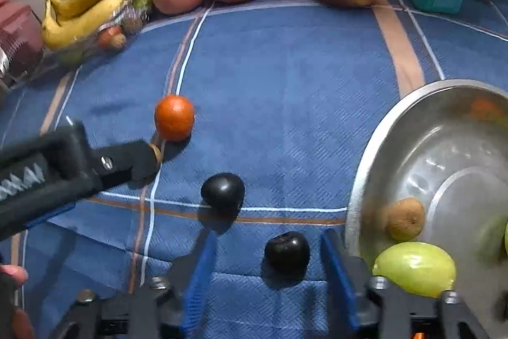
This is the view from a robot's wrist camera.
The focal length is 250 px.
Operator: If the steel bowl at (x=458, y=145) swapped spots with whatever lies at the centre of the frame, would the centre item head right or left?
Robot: right
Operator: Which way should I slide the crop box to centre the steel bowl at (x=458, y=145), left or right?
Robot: right
